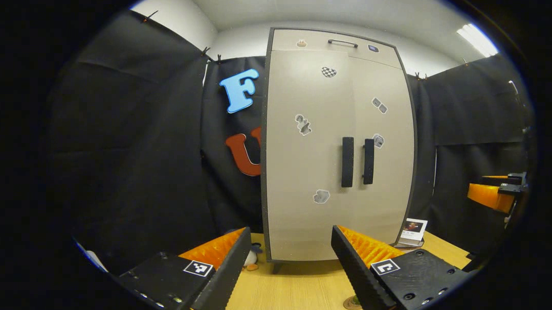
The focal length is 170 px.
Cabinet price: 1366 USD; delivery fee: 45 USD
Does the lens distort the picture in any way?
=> Yes, strong fisheye distortion with dark corners.
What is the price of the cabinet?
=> 1366 USD
Calculate the distance from the small card at [414, 229] to the point at [306, 259].
=> 0.593 metres
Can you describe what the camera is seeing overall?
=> A pale cabinet with two dark vertical handles and several stickers stands in the middle, with black fabric hung on both sides. A blue letter F and a red letter U hang to the left of it. Gripper fingers with orange parts and black-and-white markers reach in from the bottom of the view.
How much distance separates the camera from the point at [240, 101]?
=> 1.051 metres
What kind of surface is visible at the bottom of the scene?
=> It is a yellowish, wood-toned surface.
